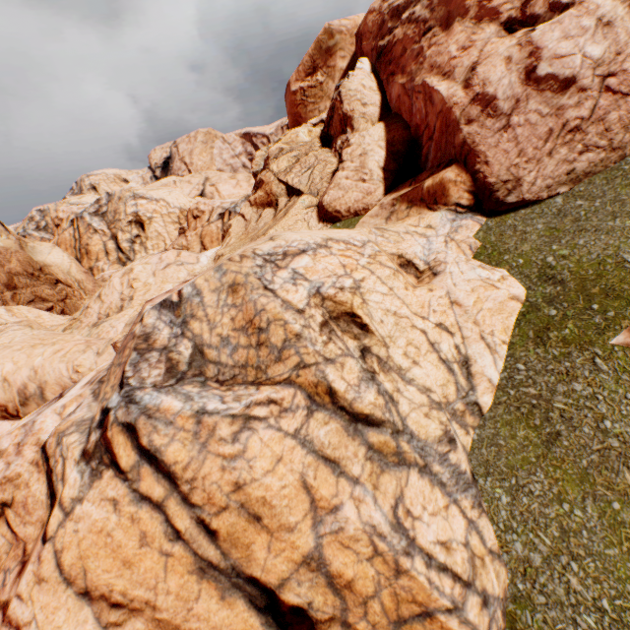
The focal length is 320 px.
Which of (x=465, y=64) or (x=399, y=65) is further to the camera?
(x=399, y=65)

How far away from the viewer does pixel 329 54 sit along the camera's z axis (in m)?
10.5

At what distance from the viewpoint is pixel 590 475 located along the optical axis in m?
2.93

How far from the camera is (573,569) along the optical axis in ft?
8.76

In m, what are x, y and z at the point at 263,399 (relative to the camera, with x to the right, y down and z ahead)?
(-0.48, 0.78, 2.93)

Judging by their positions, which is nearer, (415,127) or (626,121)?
(626,121)

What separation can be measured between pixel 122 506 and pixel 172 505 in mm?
516

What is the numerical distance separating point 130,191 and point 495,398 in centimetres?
4992

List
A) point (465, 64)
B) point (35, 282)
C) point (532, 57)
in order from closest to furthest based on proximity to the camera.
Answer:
point (532, 57), point (465, 64), point (35, 282)

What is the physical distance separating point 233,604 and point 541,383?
381 cm

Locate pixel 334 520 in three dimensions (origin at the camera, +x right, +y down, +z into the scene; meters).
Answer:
(0.17, 1.78, 2.73)

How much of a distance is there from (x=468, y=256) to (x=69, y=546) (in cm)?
608

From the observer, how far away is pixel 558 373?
3479 mm

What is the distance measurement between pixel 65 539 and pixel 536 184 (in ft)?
24.4

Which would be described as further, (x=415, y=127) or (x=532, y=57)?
(x=415, y=127)

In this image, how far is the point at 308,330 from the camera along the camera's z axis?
3.23m

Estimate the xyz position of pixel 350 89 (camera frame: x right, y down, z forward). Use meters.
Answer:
(0.93, -5.86, 8.17)

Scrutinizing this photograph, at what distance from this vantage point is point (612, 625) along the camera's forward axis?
2.42 m

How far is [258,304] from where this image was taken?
132 inches

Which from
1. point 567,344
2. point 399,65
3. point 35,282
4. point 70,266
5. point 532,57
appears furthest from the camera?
point 70,266

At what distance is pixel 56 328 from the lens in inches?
452

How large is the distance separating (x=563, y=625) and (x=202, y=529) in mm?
3071

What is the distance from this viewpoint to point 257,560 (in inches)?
108
